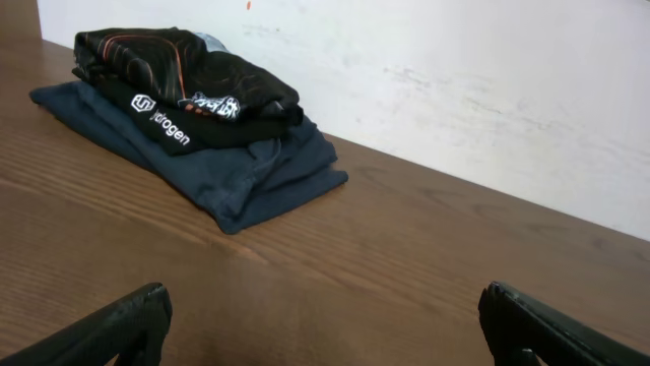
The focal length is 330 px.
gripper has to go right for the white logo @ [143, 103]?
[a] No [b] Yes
[a]
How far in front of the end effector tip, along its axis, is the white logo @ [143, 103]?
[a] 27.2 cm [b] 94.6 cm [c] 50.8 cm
[a]
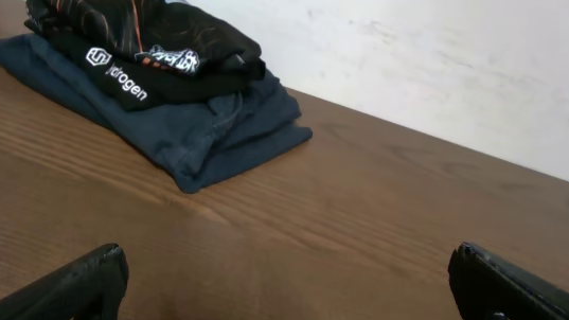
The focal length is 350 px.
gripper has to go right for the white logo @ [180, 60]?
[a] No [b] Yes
[a]
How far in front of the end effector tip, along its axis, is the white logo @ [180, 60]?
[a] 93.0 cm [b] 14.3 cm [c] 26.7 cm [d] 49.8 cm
[c]
